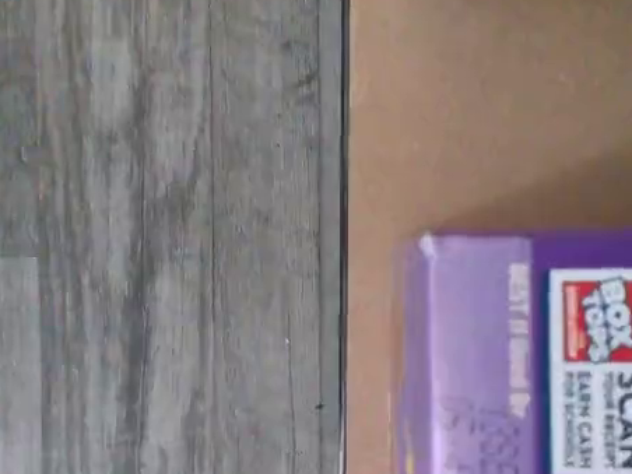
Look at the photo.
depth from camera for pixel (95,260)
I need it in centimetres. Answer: 37.8
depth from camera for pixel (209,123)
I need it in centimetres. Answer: 37.5
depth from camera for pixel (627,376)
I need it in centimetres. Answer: 9.7
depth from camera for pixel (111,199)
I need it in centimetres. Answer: 37.7
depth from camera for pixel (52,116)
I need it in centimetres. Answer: 37.9
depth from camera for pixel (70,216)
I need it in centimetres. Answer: 37.8
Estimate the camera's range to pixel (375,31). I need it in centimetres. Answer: 30.1
